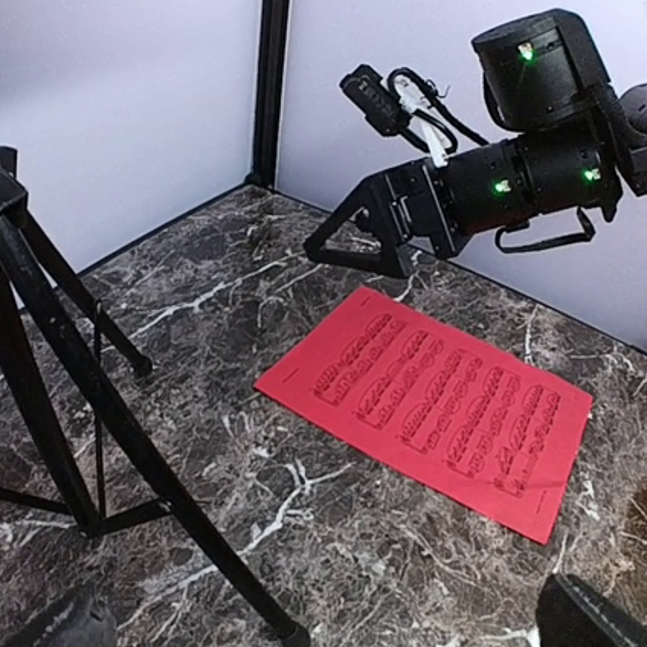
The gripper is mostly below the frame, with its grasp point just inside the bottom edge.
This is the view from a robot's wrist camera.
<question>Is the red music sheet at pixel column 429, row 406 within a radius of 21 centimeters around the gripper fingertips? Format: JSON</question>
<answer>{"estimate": false}</answer>
